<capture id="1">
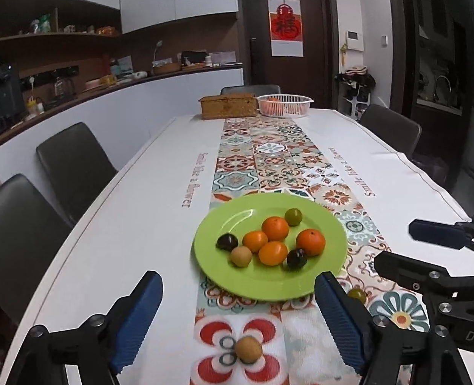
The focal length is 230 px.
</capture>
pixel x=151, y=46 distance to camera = 1.81 m
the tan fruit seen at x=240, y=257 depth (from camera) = 0.28 m
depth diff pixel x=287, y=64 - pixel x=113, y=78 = 0.35 m
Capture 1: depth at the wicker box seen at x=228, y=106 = 1.00 m
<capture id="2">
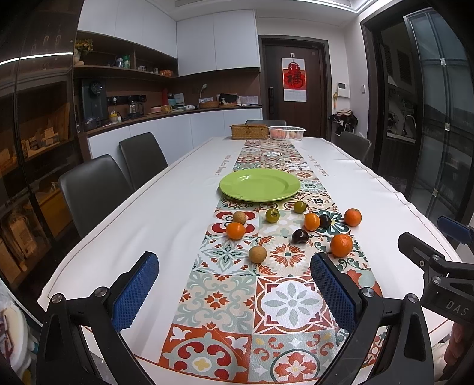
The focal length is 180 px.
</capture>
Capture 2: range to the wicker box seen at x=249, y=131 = 1.22 m
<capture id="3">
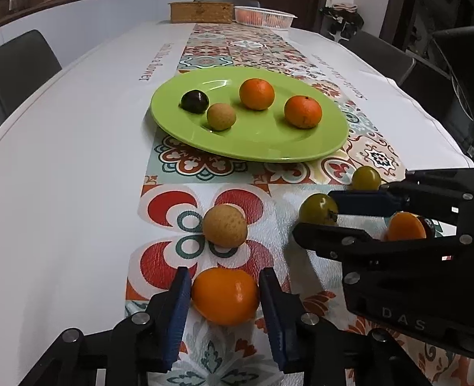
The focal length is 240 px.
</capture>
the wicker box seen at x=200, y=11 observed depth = 0.76 m
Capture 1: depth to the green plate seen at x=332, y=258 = 0.28 m
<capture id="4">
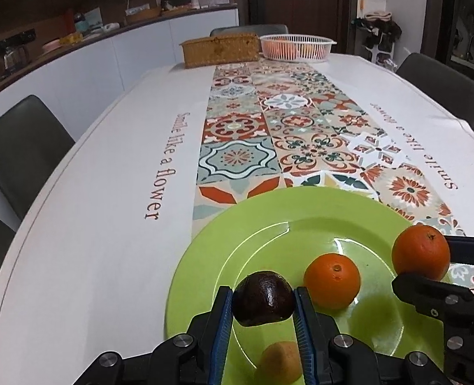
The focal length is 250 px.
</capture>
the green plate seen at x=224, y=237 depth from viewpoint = 0.20 m
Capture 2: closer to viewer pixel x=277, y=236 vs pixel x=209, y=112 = pixel x=277, y=236
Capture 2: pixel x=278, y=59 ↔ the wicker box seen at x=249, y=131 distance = 1.76 m
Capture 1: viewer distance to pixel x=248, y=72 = 2.02 m
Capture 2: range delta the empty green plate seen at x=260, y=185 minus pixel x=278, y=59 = -1.55 m
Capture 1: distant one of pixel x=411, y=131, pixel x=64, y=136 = pixel x=64, y=136
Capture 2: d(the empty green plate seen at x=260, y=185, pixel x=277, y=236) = 0.22 m
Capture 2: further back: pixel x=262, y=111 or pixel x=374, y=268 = pixel x=262, y=111
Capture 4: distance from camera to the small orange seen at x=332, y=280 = 0.14 m
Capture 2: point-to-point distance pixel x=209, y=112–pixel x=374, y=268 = 2.24 m
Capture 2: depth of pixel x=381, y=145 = 1.58 m
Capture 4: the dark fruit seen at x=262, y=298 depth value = 0.10 m
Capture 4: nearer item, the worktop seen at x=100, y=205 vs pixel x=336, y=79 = the worktop seen at x=100, y=205
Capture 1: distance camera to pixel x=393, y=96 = 1.49 m
